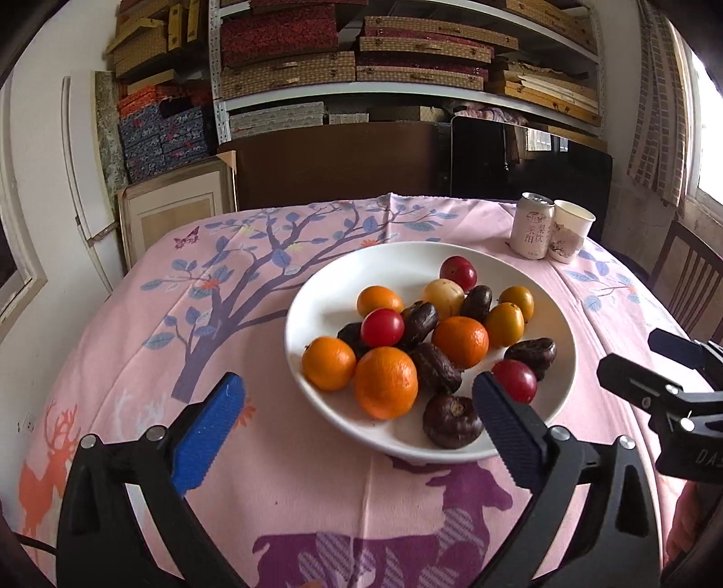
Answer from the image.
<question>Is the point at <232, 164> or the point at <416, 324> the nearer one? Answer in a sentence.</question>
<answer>The point at <416, 324> is in front.</answer>
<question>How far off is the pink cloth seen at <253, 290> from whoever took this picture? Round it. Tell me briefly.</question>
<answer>12 inches, roughly.</answer>
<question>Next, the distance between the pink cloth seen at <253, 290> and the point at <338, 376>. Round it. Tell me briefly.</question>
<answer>Roughly 7 inches in a straight line.</answer>
